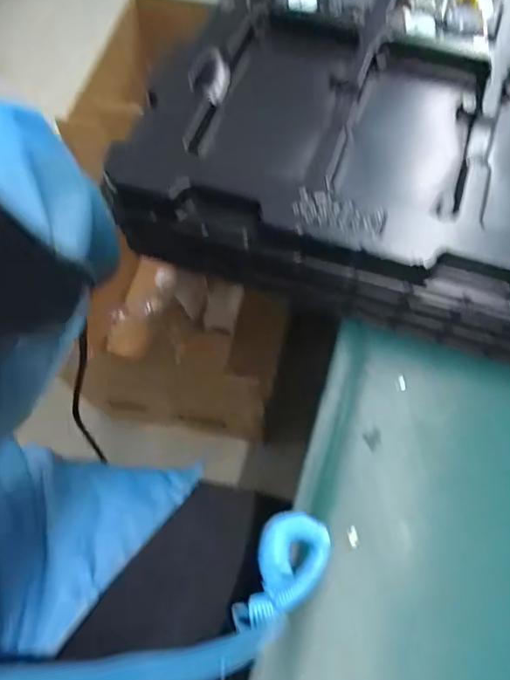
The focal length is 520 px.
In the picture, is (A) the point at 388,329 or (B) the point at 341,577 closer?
(B) the point at 341,577

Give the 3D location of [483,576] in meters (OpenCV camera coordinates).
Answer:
(0.118, 0.121, 0.261)

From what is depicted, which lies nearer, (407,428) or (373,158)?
(407,428)

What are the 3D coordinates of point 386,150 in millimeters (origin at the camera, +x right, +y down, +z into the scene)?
(88, -126, 332)

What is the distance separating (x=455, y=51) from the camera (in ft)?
0.99

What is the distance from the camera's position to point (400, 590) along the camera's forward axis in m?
0.26

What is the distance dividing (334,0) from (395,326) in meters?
0.21

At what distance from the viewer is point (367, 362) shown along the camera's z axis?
0.30 m

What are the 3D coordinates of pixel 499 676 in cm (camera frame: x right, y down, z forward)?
(11.8, 16.2, 24.6)

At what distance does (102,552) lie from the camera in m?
0.40

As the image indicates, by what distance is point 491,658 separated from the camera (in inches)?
9.82

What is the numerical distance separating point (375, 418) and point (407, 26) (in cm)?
24.9

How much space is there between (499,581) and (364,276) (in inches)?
6.75

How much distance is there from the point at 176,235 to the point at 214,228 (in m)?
0.02

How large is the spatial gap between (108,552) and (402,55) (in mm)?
403

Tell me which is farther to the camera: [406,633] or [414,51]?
[414,51]

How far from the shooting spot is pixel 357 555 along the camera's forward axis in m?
0.27

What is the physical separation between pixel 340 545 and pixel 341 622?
0.04 meters

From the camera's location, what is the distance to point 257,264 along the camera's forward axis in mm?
296

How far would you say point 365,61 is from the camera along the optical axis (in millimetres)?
298

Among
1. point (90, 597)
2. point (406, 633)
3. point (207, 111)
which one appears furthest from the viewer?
point (90, 597)

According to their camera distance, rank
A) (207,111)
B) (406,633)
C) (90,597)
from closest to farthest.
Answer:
(406,633)
(207,111)
(90,597)

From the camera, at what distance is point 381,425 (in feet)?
0.94
